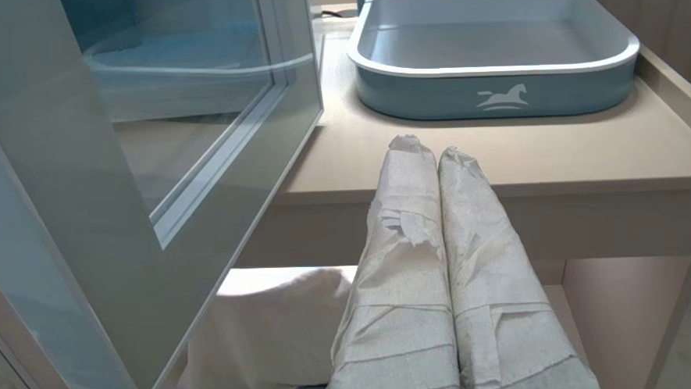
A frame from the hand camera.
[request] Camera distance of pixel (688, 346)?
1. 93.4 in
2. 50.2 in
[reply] 2.
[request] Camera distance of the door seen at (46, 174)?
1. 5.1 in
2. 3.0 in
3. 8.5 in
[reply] 3.
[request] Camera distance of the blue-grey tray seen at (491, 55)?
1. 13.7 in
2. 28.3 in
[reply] 2.
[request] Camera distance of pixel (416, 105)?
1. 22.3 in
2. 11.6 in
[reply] 1.
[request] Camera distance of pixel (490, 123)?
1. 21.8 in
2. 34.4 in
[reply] 1.
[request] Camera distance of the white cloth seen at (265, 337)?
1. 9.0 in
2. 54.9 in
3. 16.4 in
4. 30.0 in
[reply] 4.
